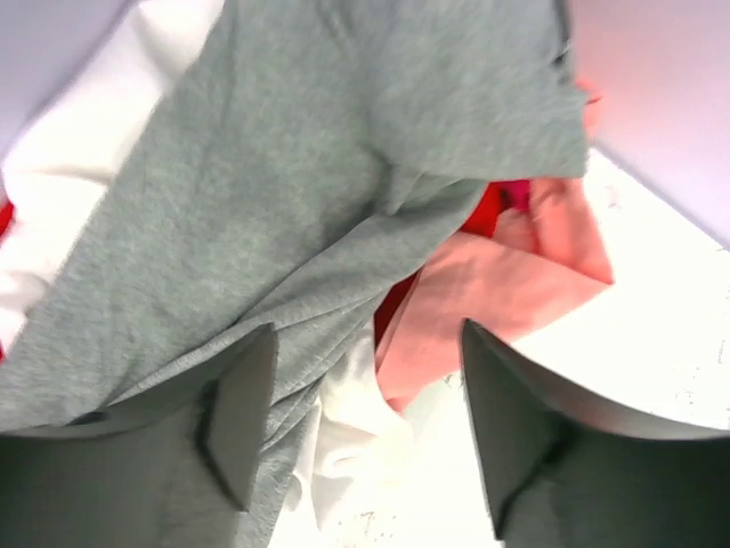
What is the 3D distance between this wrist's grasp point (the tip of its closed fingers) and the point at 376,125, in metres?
0.132

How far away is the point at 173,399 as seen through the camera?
0.083 m

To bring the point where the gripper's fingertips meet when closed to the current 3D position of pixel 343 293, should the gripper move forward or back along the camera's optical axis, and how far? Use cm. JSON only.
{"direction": "forward", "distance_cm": 11.2}

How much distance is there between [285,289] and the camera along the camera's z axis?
26.4 cm

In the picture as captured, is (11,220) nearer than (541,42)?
No

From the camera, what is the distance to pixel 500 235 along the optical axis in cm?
30.0

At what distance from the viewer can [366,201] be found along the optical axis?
273 millimetres

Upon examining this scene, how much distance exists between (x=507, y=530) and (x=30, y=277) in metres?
0.268

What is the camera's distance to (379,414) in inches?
11.28

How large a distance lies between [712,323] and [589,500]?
19.21 inches

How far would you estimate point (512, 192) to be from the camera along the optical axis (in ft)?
0.975

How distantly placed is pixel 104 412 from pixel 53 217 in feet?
0.713

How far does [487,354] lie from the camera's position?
0.112 meters

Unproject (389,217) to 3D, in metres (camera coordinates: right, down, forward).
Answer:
(0.011, -0.034, 0.262)

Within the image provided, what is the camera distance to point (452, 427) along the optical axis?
390 mm

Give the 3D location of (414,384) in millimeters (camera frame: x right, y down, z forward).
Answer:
(28, 69, 286)

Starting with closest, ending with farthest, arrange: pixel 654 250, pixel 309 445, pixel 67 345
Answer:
pixel 67 345 → pixel 309 445 → pixel 654 250

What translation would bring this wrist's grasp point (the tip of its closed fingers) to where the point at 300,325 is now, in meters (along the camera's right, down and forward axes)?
(-0.040, 0.011, 0.115)

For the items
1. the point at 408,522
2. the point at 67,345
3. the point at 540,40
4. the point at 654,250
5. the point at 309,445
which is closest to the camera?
the point at 540,40

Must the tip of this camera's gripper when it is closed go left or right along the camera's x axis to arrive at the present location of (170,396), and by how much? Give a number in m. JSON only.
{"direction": "left", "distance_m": 0.036}

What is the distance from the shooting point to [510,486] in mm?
94

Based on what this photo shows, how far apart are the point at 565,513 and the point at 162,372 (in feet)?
0.762

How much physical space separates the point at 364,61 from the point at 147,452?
23.5 cm

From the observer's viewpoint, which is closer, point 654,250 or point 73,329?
point 73,329

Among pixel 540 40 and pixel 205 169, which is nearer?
pixel 540 40

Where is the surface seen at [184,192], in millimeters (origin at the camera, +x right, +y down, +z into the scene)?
(-103, -46, 244)

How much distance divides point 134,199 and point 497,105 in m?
0.198
